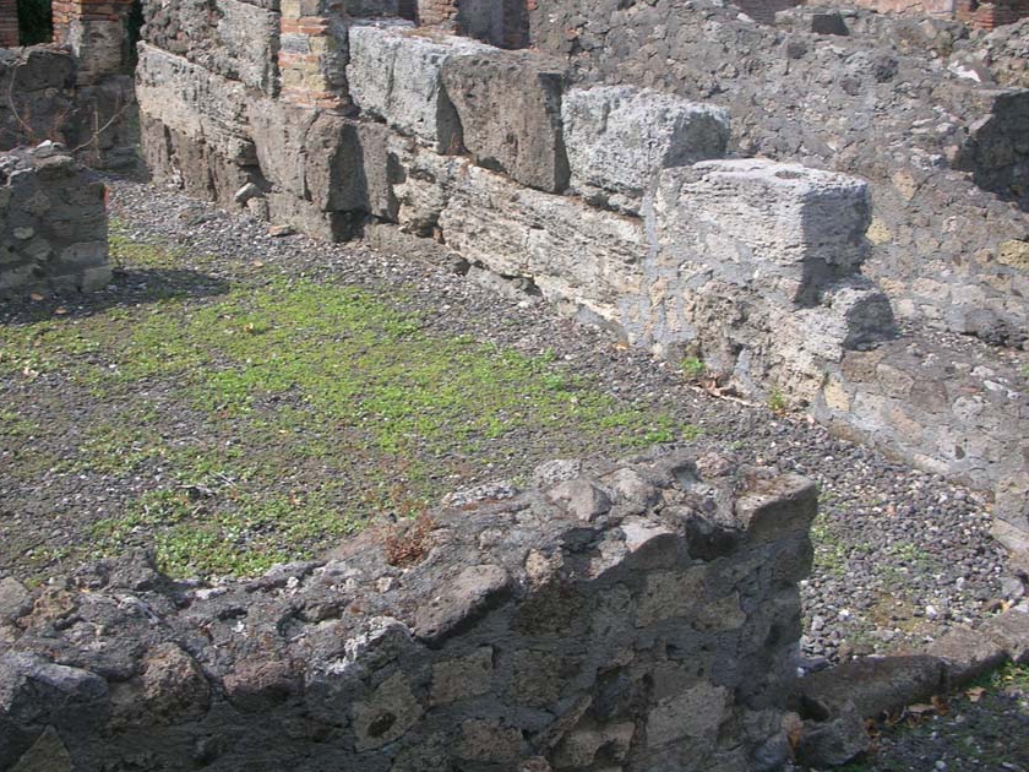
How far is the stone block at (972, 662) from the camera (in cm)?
382.4
